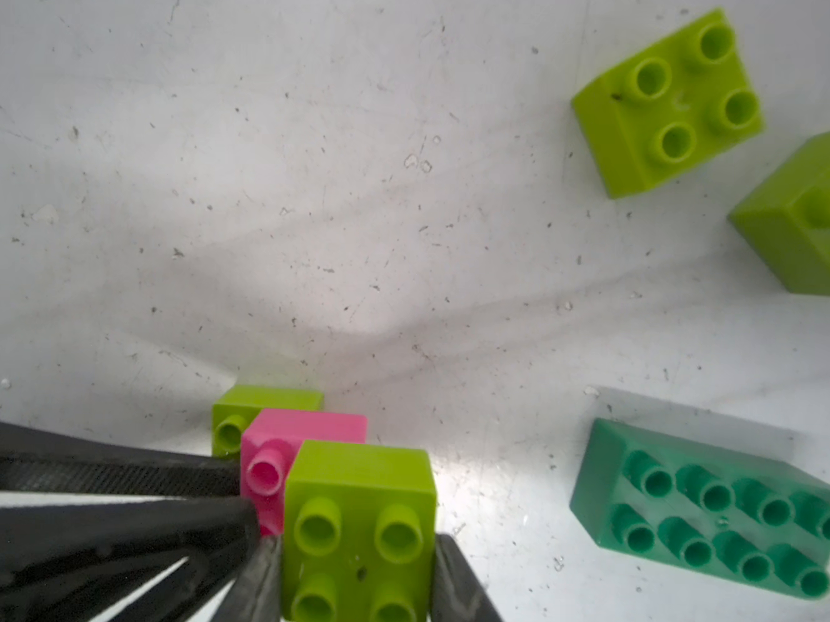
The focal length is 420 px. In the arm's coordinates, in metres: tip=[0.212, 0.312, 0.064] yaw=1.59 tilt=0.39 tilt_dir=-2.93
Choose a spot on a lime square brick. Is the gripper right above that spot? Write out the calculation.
Lime square brick: at (360, 497)
Where the gripper would land: (364, 557)
Error right in the picture ≈ 0.000 m
Error up in the picture ≈ 0.017 m
Picture right, in the arm's axes = (cos(yaw), sin(yaw)) = (cos(1.59), sin(1.59)) = (-0.019, 1.000)
Picture up, in the arm's axes = (-sin(yaw), cos(yaw)) = (-1.000, -0.019)
Move = error right * picture right + error up * picture up = 0.000 * (-0.019, 1.000) + 0.017 * (-1.000, -0.019) = (-0.017, 0.000) m
Goal = tip + move = (0.212, 0.312) + (-0.017, 0.000) = (0.195, 0.312) m
Length of the move = sqrt((-0.017)^2 + 0.000^2) = 0.017 m
Lined up (within 0.02 m)? 0.017 < 0.02, so yes
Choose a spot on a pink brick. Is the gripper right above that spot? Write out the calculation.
Pink brick: at (281, 429)
Where the gripper would land: (364, 557)
Error right in the picture ≈ -0.023 m
Error up in the picture ≈ 0.021 m
Picture right, in the arm's axes = (cos(yaw), sin(yaw)) = (cos(1.59), sin(1.59)) = (-0.019, 1.000)
Picture up, in the arm's axes = (-sin(yaw), cos(yaw)) = (-1.000, -0.019)
Move = error right * picture right + error up * picture up = -0.023 * (-0.019, 1.000) + 0.021 * (-1.000, -0.019) = (-0.021, -0.023) m
Goal = tip + move = (0.212, 0.312) + (-0.021, -0.023) = (0.191, 0.289) m
Length of the move = sqrt((-0.021)^2 + (-0.023)^2) = 0.031 m
Lined up (within 0.02 m)? 0.031 >= 0.02, so no
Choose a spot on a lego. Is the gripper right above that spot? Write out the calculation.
Lego: at (710, 510)
Where the gripper would land: (364, 557)
Error right in the picture ≈ 0.093 m
Error up in the picture ≈ 0.000 m
Picture right, in the arm's axes = (cos(yaw), sin(yaw)) = (cos(1.59), sin(1.59)) = (-0.019, 1.000)
Picture up, in the arm's axes = (-sin(yaw), cos(yaw)) = (-1.000, -0.019)
Move = error right * picture right + error up * picture up = 0.093 * (-0.019, 1.000) + 0.000 * (-1.000, -0.019) = (-0.002, 0.093) m
Goal = tip + move = (0.212, 0.312) + (-0.002, 0.093) = (0.210, 0.405) m
Length of the move = sqrt((-0.002)^2 + 0.093^2) = 0.093 m
Lined up (within 0.02 m)? 0.093 >= 0.02, so no
